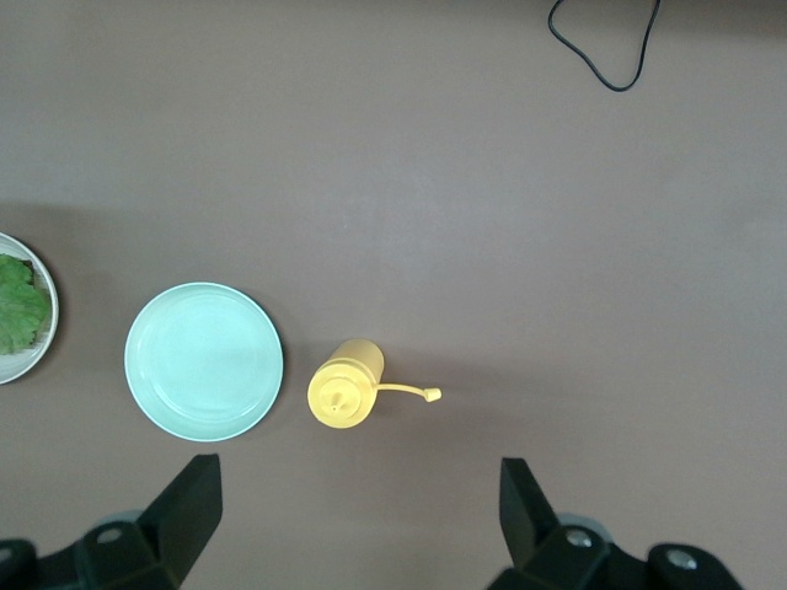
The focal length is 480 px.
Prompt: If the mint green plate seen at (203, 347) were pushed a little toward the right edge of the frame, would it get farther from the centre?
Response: no

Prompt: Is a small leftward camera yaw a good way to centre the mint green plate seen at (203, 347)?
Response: yes

